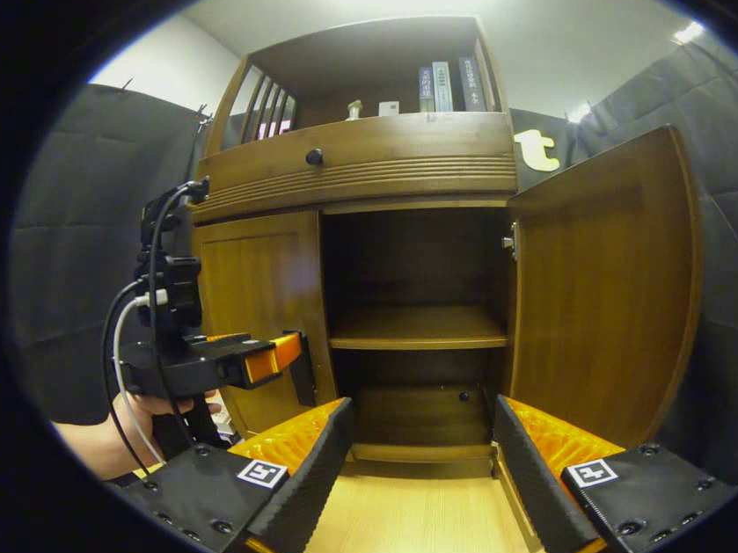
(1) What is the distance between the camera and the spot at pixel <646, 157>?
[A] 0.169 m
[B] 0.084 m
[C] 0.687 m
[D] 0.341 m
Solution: [B] 0.084 m
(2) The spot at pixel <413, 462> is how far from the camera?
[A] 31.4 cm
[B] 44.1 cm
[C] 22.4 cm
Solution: [B] 44.1 cm
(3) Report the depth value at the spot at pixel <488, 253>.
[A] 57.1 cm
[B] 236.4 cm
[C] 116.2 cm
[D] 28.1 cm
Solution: [A] 57.1 cm
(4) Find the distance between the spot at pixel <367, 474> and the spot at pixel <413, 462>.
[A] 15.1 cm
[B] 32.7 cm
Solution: [A] 15.1 cm
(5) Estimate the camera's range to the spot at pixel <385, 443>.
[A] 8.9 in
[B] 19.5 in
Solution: [B] 19.5 in
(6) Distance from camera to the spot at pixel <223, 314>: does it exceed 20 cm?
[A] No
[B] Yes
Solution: [B] Yes
